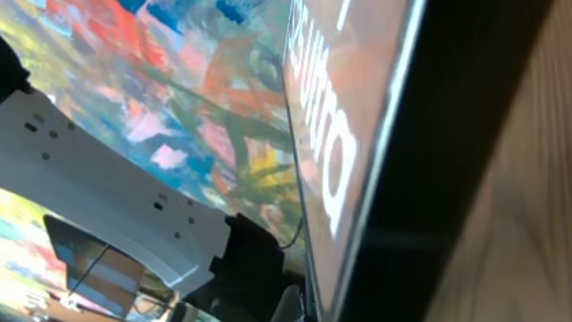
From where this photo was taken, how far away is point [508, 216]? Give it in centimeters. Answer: 30.3 cm
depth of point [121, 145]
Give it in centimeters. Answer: 138.7 cm
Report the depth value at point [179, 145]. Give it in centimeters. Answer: 131.5 cm
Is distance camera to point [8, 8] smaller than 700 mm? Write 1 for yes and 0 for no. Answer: 0
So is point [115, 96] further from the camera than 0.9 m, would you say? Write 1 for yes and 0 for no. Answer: 1
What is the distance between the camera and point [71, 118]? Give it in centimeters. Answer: 132.9 cm
